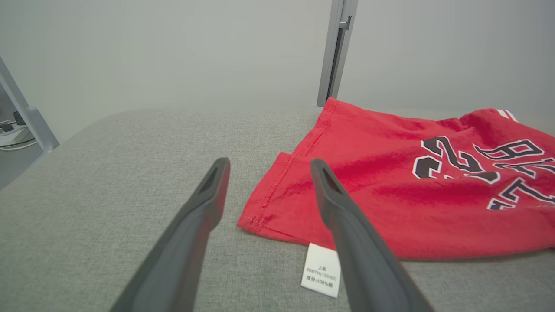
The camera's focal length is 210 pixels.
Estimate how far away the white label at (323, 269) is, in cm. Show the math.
Real span ≈ 3.1 cm
Opposite edges: (318, 292), (328, 249)
Span in the image = √((328 − 318)² + (292 − 249)²) = 44 px
Distance from the camera = focal length × real span ÷ span in the image = 210 × 3.1 ÷ 44 = 14.8 cm
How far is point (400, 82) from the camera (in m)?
0.673
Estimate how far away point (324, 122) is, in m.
0.323
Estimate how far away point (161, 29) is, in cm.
57.9
